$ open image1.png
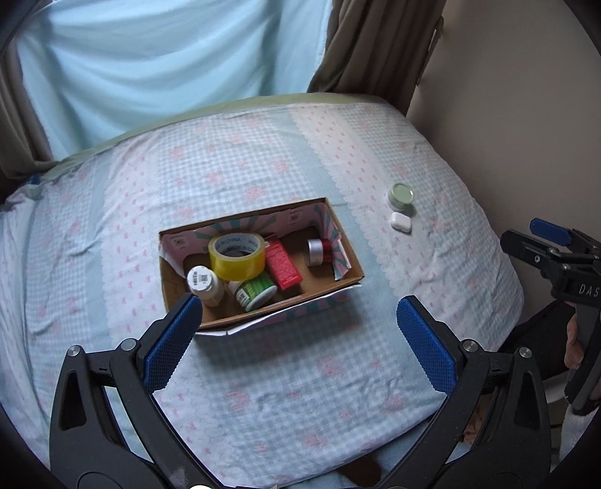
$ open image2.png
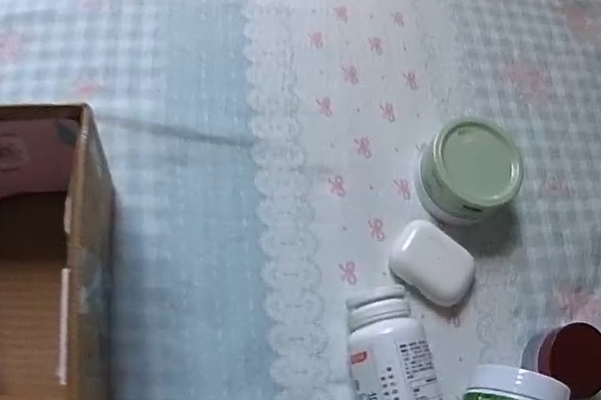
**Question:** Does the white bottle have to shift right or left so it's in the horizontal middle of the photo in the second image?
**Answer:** left

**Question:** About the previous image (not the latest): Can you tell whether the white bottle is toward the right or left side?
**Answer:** left

